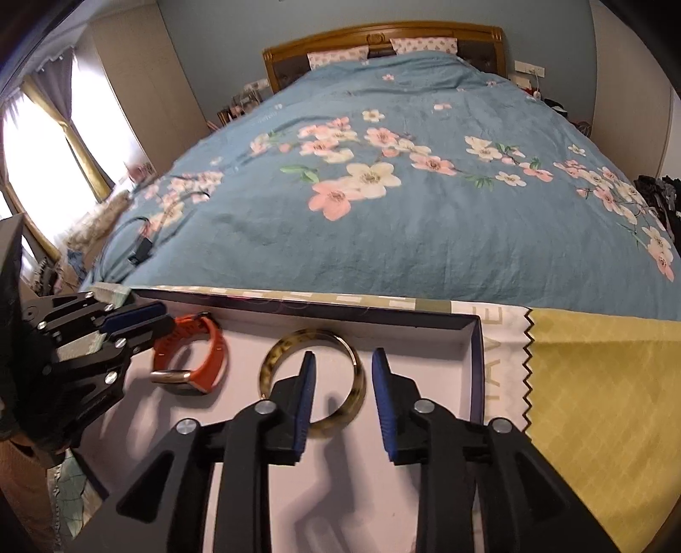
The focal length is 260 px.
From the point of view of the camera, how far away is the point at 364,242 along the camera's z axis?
12.28 inches

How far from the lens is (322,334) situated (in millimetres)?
155

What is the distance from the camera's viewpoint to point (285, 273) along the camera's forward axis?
0.330 m

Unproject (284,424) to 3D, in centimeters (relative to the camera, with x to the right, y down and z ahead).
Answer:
(-1.8, 4.0, 7.2)

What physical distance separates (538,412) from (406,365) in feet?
0.281

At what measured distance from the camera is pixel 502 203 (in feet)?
1.027

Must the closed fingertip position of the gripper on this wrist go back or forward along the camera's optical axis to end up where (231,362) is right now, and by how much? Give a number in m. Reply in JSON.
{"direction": "forward", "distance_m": 0.037}

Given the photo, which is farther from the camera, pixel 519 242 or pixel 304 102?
pixel 304 102

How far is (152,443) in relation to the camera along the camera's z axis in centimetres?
13.6

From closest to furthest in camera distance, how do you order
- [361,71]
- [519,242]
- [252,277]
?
[519,242] → [252,277] → [361,71]

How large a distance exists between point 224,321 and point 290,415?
130 mm

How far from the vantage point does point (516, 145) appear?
18.01 inches

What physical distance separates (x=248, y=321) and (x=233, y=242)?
0.237m

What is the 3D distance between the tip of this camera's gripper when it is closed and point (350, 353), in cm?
1.7

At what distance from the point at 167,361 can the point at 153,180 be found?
2.416 metres

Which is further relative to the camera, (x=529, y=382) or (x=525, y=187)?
(x=525, y=187)

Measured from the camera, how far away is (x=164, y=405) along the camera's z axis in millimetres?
154

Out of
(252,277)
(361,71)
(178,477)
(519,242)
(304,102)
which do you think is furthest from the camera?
(361,71)

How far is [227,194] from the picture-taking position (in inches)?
16.79

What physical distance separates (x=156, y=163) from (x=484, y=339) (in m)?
2.599

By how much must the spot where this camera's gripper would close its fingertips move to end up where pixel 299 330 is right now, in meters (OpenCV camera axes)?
(-0.028, -0.014, 0.033)

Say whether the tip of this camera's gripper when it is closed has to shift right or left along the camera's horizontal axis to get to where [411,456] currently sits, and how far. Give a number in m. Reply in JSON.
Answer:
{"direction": "right", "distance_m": 0.019}

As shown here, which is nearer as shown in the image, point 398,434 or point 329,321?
point 398,434

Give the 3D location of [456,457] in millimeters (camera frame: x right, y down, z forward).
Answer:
(30, 42, 53)

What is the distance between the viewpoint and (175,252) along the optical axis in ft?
1.263

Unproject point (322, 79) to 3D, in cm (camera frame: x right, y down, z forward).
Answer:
(-12.1, -132.1, 120.1)

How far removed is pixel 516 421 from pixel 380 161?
42.3cm
